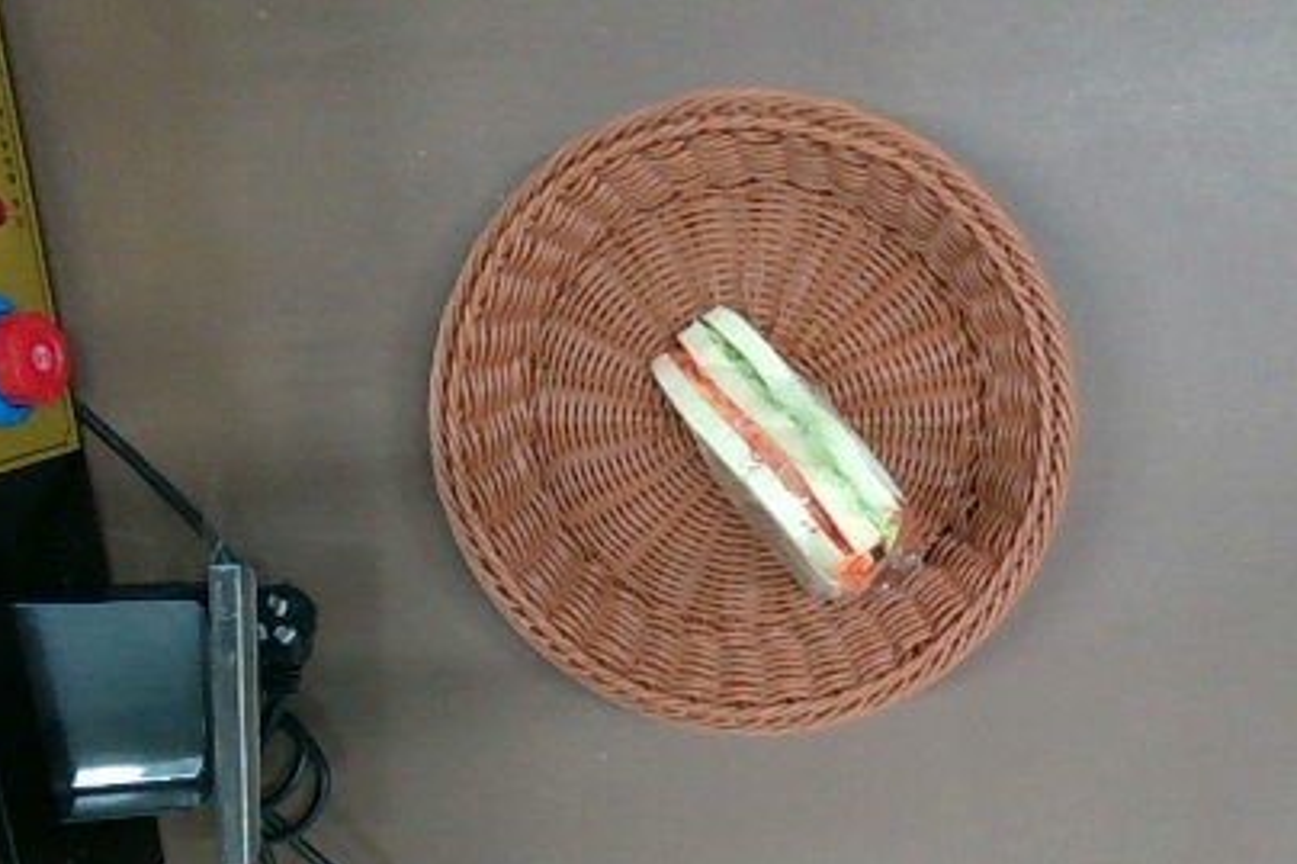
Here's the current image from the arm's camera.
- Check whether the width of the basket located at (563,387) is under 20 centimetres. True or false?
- false
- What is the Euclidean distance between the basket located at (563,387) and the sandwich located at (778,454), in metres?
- about 0.135 metres
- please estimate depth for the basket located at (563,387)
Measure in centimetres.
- about 60.3 centimetres
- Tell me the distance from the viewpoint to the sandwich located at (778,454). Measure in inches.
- about 20.7 inches
